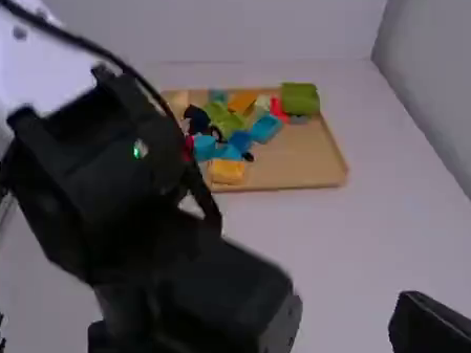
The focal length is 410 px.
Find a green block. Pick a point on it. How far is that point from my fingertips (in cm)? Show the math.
Where the fingertips would meet: at (198, 316), depth: about 9.5 cm
Green block: at (300, 97), depth: about 72.5 cm
Forward = object depth - fingertip depth = 72.5 - 9.5 = 63.0 cm
Right of the fingertips: about 18.4 cm
Down from the fingertips: about -15.5 cm
Distance = sqrt(forward^2 + right^2 + down^2) = sqrt(63.0^2 + 18.4^2 + (-15.5)^2) = 67.4 cm
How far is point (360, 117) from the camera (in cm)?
75.4
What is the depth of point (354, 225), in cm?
56.8
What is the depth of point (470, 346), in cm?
6.8
